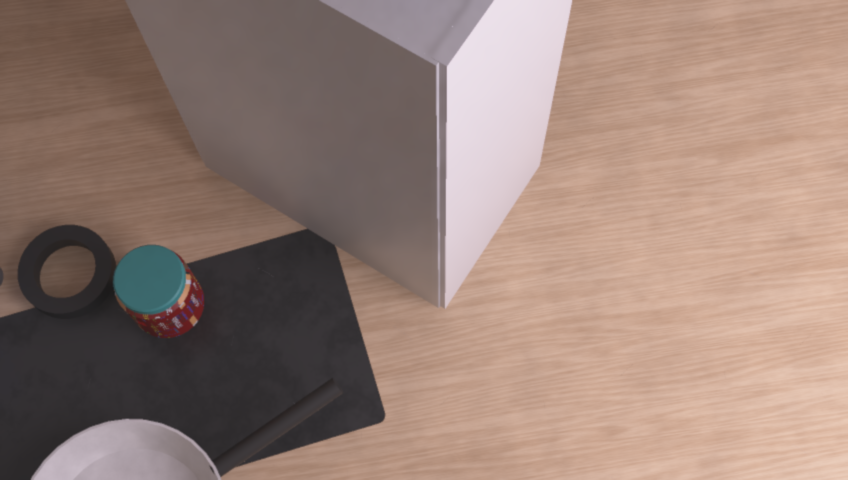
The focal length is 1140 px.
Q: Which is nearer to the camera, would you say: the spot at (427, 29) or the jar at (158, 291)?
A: The spot at (427, 29) is closer.
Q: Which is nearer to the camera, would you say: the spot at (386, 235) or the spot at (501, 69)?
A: The spot at (501, 69) is closer.
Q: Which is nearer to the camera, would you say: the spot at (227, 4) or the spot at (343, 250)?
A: The spot at (227, 4) is closer.
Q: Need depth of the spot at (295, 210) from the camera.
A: That's 4.6 ft.
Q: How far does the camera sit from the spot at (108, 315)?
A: That's 4.6 ft.
